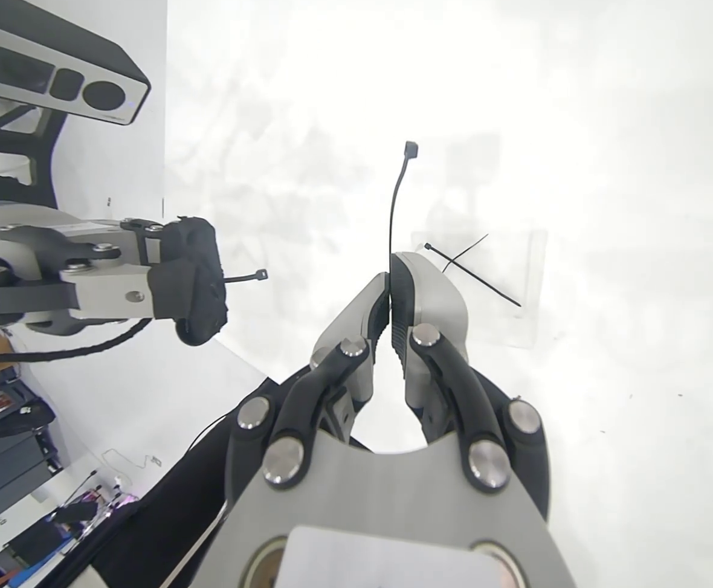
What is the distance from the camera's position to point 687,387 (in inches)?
7.36

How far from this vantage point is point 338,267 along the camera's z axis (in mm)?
291

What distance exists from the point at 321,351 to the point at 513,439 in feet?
0.189

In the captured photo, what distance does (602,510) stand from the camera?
26.5 cm

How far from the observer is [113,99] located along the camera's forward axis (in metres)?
0.153

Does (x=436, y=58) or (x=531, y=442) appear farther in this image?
(x=436, y=58)

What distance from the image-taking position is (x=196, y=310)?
136 millimetres

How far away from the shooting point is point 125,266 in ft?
0.425

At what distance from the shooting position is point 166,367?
211.4 centimetres

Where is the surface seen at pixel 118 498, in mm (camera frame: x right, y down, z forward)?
(-2287, 1976, 3145)

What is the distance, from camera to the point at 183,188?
34.7 centimetres

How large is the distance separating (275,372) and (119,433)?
3347 mm

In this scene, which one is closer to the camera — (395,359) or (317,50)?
(317,50)

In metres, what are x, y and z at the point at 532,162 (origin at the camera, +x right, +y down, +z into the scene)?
(0.130, -0.097, 0.175)

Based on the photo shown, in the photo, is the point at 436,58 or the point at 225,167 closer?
the point at 436,58

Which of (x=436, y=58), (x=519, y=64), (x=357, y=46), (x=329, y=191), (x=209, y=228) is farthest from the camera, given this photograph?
(x=329, y=191)

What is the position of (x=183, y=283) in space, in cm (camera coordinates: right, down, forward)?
(-7.5, -0.5, 12.9)

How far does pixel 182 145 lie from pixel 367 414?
15.36 inches

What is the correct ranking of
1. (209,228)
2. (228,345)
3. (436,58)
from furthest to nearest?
(228,345) → (436,58) → (209,228)

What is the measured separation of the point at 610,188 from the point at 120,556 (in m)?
0.941

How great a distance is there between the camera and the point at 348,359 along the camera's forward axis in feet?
0.278

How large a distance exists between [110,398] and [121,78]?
3.358 meters

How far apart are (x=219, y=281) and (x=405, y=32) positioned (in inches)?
8.50
